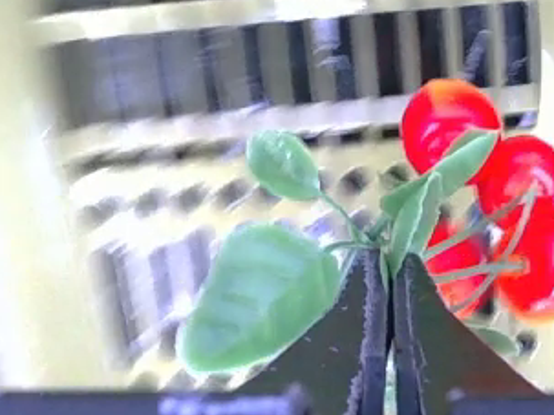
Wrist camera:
<question>At what distance from the camera does point (300, 26) appear?
Options: 26.5 cm | 47.8 cm | 86.0 cm | 14.7 cm</question>
<answer>26.5 cm</answer>
<question>I'd like the distance from the camera to point (55, 287).
Options: 30.3 cm | 18.7 cm</question>
<answer>30.3 cm</answer>
<question>Estimate the distance from the camera to point (121, 108).
Options: 46.6 cm | 28.0 cm</question>
<answer>28.0 cm</answer>
<question>I want to know how far point (346, 11) is from the camera.
Options: 26.2 cm | 12.1 cm</question>
<answer>26.2 cm</answer>
<question>i need the depth for point (35, 227)
Options: 110.9 cm | 15.3 cm | 29.6 cm | 57.3 cm</question>
<answer>29.6 cm</answer>
<question>Let me know the depth of point (368, 92).
Options: 12.8 cm | 56.7 cm | 6.1 cm | 26.9 cm</question>
<answer>26.9 cm</answer>
<question>I need the actual distance from point (55, 287) to point (35, 227), not the on-screen one.
Options: 2.6 cm | 1.2 cm | 0.3 cm | 0.5 cm</question>
<answer>2.6 cm</answer>
<question>So how far away from us is point (174, 174) in this picture?
Options: 49.4 cm | 85.2 cm | 28.6 cm | 16.6 cm</question>
<answer>28.6 cm</answer>
